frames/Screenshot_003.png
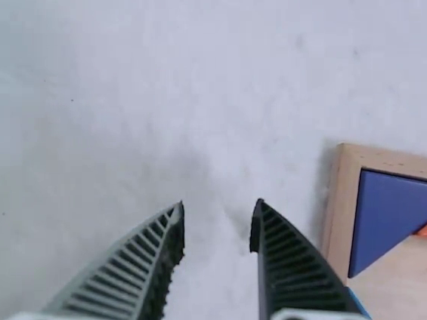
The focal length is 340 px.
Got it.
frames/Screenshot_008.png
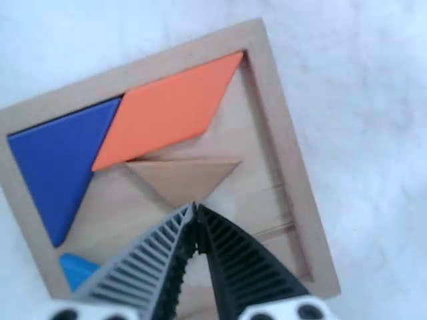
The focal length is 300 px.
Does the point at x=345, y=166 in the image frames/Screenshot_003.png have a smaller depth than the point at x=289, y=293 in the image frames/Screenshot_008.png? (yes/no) no
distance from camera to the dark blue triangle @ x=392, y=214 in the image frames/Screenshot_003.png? approx. 15.0 centimeters
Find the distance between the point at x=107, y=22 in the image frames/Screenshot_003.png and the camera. approx. 15.6 centimeters
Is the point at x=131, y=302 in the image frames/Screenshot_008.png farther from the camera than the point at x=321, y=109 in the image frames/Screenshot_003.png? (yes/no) no
